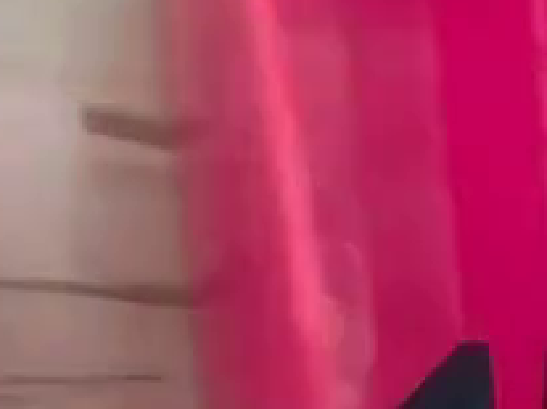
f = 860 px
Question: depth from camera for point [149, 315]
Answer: 22.2 centimetres

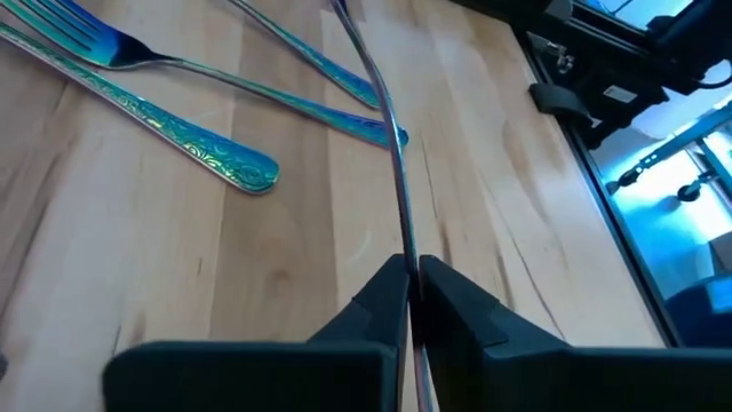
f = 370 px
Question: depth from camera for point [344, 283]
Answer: 15.3 centimetres

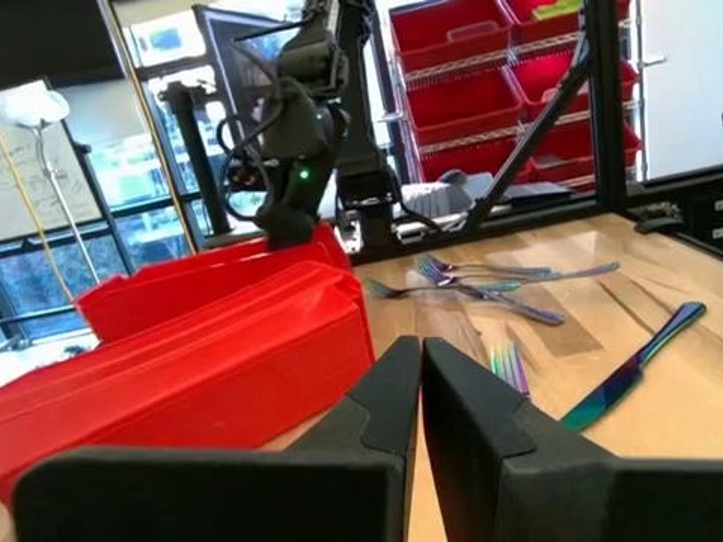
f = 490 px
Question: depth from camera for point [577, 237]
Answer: 70.3 centimetres

